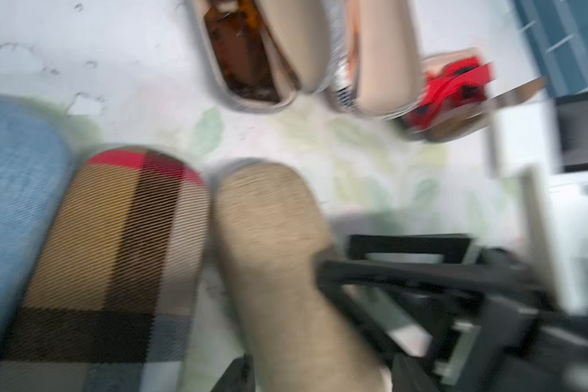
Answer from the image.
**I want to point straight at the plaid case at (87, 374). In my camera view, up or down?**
Down

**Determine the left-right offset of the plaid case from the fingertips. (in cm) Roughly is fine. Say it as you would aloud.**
Left: nine centimetres

